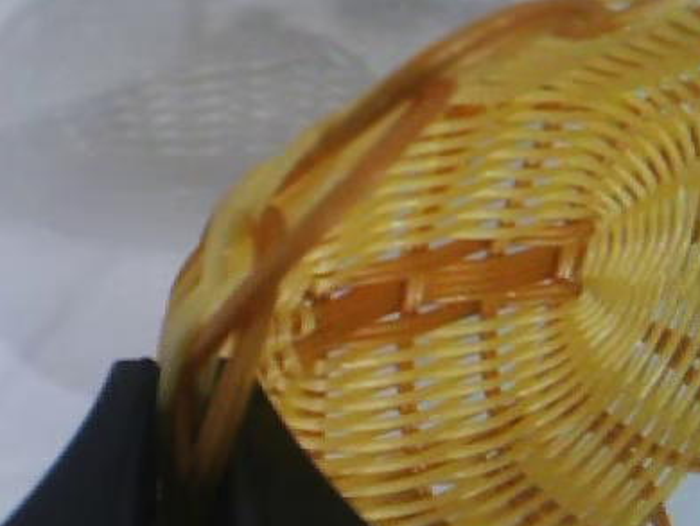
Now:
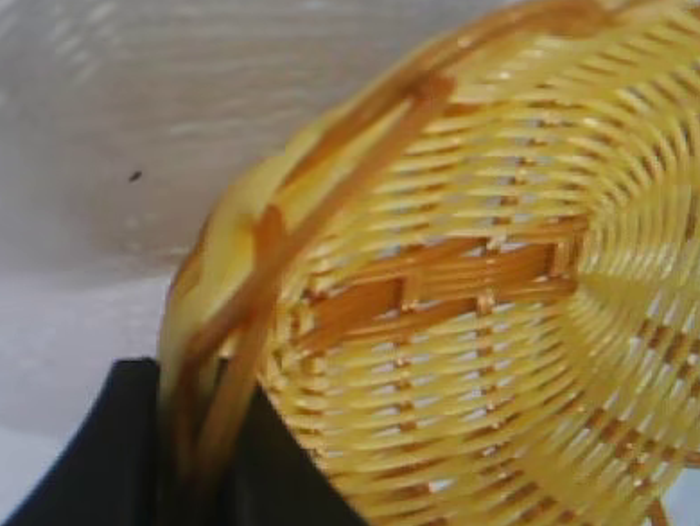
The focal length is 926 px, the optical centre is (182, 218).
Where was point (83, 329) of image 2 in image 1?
hidden
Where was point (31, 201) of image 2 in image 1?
hidden
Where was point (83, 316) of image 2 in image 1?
hidden
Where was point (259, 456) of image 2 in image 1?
on the gripper
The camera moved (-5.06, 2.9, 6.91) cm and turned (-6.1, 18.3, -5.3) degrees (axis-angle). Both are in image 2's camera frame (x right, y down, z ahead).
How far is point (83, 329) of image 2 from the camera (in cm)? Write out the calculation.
In image 1: hidden, so can't triangulate
Estimated depth ≈ 21.8 cm
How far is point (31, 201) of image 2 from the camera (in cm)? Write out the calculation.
In image 1: hidden, so can't triangulate
Estimated depth ≈ 19.5 cm
